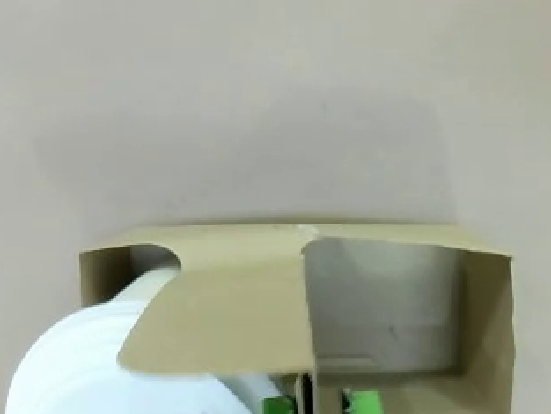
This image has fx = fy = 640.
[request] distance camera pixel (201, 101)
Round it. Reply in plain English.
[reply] I'd say 34 centimetres.
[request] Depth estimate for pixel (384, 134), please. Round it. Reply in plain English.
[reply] Looks like 34 centimetres.
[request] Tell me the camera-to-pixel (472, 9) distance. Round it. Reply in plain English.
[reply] Pixel (472, 9) sits about 33 centimetres away.
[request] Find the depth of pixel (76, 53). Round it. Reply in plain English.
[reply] Maybe 34 centimetres.
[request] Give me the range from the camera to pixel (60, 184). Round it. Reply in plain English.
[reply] Approximately 34 centimetres.
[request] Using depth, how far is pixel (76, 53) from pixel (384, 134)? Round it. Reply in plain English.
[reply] Looks like 17 centimetres.
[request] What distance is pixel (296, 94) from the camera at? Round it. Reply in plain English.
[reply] Close to 34 centimetres.
